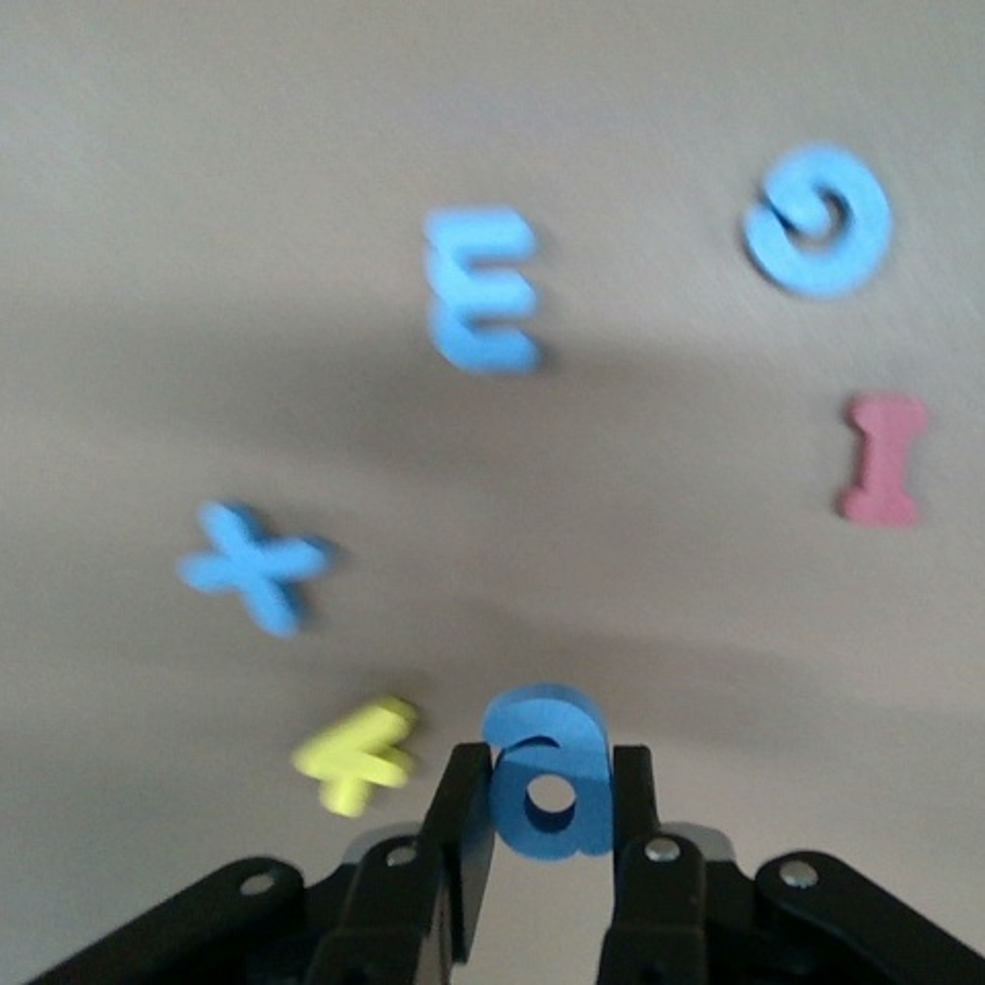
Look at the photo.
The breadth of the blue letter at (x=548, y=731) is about 2 centimeters.
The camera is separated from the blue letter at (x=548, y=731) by 15 centimeters.
